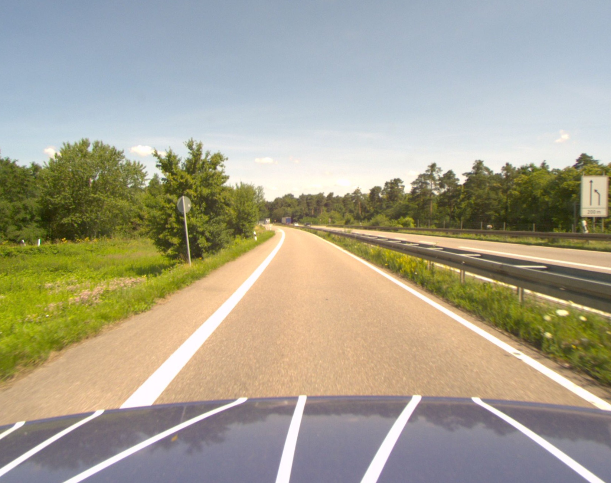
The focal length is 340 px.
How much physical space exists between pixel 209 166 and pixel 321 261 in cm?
923

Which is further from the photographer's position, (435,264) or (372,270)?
(372,270)

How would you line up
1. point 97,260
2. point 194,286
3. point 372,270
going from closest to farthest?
point 194,286 → point 372,270 → point 97,260

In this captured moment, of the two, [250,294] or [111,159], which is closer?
[250,294]

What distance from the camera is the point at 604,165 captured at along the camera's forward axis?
64.0 metres

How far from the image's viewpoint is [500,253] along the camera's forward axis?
15745 mm

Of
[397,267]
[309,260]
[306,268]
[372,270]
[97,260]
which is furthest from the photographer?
[97,260]

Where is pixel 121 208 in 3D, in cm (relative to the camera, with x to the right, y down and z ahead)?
(-2968, -534, 5397)

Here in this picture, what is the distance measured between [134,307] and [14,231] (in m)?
48.5

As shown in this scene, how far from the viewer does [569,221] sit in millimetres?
66489

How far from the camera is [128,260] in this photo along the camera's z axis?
984 inches

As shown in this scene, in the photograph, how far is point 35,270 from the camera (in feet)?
68.6

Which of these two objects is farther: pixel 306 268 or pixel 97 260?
pixel 97 260

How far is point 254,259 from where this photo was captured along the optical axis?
16.5 m

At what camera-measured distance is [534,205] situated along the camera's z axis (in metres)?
75.3

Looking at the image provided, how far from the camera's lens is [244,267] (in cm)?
1368

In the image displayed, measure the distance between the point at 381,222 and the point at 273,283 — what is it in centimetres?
4671

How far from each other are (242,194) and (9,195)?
103 ft

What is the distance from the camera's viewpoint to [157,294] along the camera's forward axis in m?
7.61

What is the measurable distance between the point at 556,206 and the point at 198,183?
3039 inches

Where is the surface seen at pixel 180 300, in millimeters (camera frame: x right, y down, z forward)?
(-2912, 1365, 7867)

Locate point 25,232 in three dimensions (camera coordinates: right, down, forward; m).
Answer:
(-35.15, -1.21, 41.95)

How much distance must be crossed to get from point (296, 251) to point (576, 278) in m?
13.8
